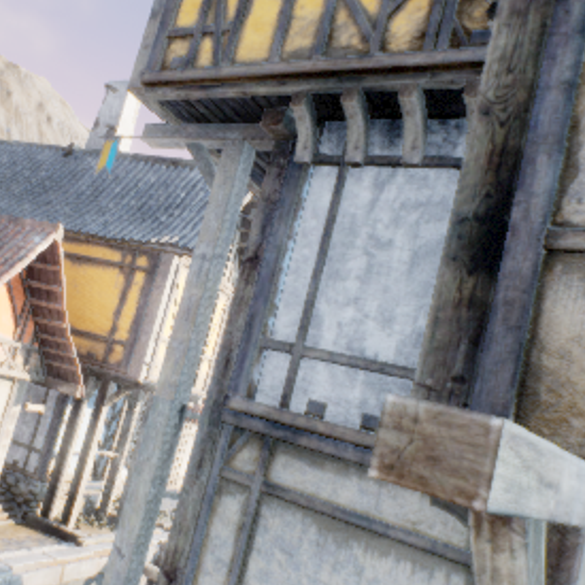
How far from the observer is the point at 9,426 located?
13.9 m

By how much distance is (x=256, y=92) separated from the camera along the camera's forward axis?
6488mm

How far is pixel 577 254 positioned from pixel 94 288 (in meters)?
14.1

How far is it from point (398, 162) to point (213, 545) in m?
3.70

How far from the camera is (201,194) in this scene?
17.0 meters

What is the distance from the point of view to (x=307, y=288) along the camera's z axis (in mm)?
6228

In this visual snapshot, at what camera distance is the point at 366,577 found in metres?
5.37

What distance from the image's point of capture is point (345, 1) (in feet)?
20.1

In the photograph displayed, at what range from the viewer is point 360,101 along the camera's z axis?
19.9 ft

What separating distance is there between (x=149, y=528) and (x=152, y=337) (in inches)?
350

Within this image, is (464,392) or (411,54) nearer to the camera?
(464,392)

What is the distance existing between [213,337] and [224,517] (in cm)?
1276

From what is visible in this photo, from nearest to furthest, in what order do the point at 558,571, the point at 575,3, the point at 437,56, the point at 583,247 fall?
1. the point at 558,571
2. the point at 583,247
3. the point at 575,3
4. the point at 437,56

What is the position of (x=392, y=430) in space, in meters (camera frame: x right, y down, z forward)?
(0.21, 0.31, 1.60)

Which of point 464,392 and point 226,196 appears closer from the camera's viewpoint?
point 464,392

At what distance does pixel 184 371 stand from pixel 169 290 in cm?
903

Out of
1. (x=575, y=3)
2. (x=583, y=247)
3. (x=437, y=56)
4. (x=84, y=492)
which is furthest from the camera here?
(x=84, y=492)

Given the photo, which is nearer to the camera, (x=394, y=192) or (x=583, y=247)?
(x=583, y=247)

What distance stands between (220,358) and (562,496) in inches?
189

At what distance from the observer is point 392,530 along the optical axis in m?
5.35

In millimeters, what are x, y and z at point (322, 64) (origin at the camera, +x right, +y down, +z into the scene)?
(215, -1986, 6027)

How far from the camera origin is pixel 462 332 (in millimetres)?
3202

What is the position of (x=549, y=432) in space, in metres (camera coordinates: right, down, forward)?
(0.98, 0.55, 2.92)
